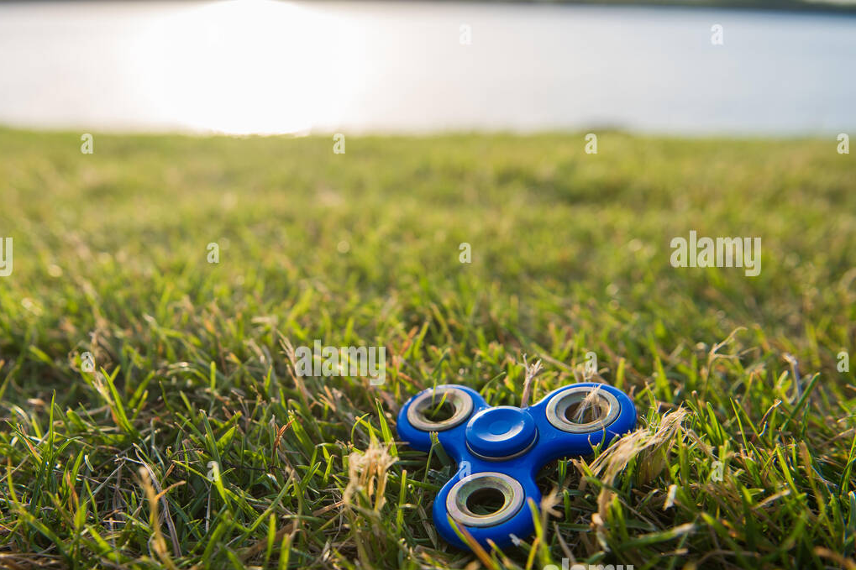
<question>Please tell me the depth of pixel (157,509) as seen from the camera. Use a full sentence.</question>
<answer>Pixel (157,509) is at a depth of 9.4 in.</answer>
<question>Give me the direct distance from the fidget spinner center cap at (501,432) to the blue fidget spinner at (506,450). Use a full sentence.</question>
<answer>The actual distance between the fidget spinner center cap at (501,432) and the blue fidget spinner at (506,450) is close to 0.4 in.</answer>
<question>I'd like the distance from the camera to the fidget spinner center cap. Use a full sentence.</question>
<answer>The fidget spinner center cap has a depth from the camera of 9.4 in.</answer>
<question>depth from camera for the blue fidget spinner
Use a full sentence.</question>
<answer>The camera sees the blue fidget spinner at a depth of 9.1 in.</answer>
<question>Tell me if the silver metal bearing ring at (485,484) is beyond 7 in from the camera.</question>
<answer>Yes</answer>
<question>How long would a straight line from the silver metal bearing ring at (485,484) to pixel (548,425) be? Use a full sentence.</question>
<answer>The real-world distance between the silver metal bearing ring at (485,484) and pixel (548,425) is approximately 1.1 in.</answer>
<question>what is distance of pixel (5,351) to the camera
Use a full sentence.</question>
<answer>The camera's distance to pixel (5,351) comes out to 13.0 in.</answer>
<question>Pixel (157,509) and pixel (312,563): distance? Use a full sentence.</question>
<answer>Pixel (312,563) lies at a distance from pixel (157,509) of about 2.0 in.</answer>
